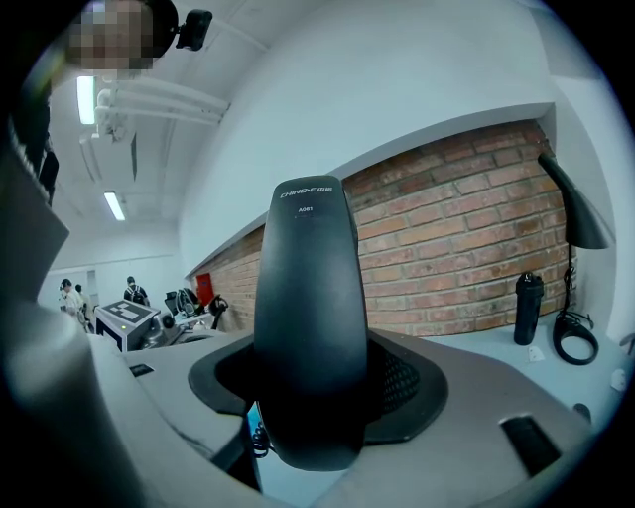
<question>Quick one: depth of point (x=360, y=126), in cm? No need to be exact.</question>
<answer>~39 cm</answer>
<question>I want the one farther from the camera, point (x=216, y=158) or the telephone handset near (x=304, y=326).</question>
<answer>Point (x=216, y=158)</answer>
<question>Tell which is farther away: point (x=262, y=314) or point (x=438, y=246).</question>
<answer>Point (x=438, y=246)</answer>
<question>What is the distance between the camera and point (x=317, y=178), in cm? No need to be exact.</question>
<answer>~11 cm</answer>
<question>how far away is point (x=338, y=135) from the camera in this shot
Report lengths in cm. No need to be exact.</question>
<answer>~44 cm</answer>
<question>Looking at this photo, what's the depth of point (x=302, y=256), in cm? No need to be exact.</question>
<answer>~8 cm</answer>
